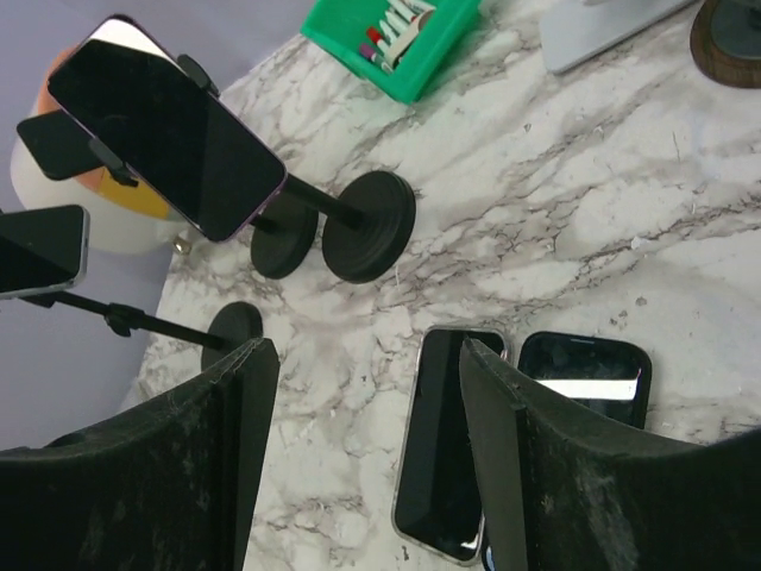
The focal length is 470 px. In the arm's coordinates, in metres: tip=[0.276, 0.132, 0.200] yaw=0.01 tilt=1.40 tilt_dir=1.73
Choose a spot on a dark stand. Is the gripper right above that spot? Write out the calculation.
Dark stand: at (236, 324)
Spot straight below the gripper: (585, 426)
Offset right in the picture ≈ -0.365 m
Offset up in the picture ≈ 0.163 m
Picture right, in the arm's axes = (cos(yaw), sin(yaw)) = (cos(0.01), sin(0.01)) = (1.000, 0.010)
Picture up, in the arm's axes = (-sin(yaw), cos(yaw)) = (-0.010, 1.000)
Move = offset right · picture right + offset up · picture up = -0.365 · (1.000, 0.010) + 0.163 · (-0.010, 1.000) = (-0.367, 0.159) m
Target = tip + move = (0.276, 0.132) + (-0.367, 0.159) = (-0.091, 0.291) m
Length of the move = √((-0.367)² + 0.159²) = 0.400 m
Lined up (within 0.02 m)? 0.400 ≥ 0.02, so no
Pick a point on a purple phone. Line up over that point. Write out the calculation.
Purple phone: at (120, 86)
Spot straight below the gripper: (585, 426)
Offset right in the picture ≈ -0.154 m
Offset up in the picture ≈ 0.196 m
Picture right, in the arm's axes = (cos(yaw), sin(yaw)) = (cos(0.01), sin(0.01)) = (1.000, 0.010)
Picture up, in the arm's axes = (-sin(yaw), cos(yaw)) = (-0.010, 1.000)
Move = offset right · picture right + offset up · picture up = -0.154 · (1.000, 0.010) + 0.196 · (-0.010, 1.000) = (-0.156, 0.194) m
Target = tip + move = (0.276, 0.132) + (-0.156, 0.194) = (0.120, 0.326) m
Length of the move = √((-0.156)² + 0.194²) = 0.249 m
Lined up to begin with (within 0.02 m)? 0.249 ≥ 0.02, so no
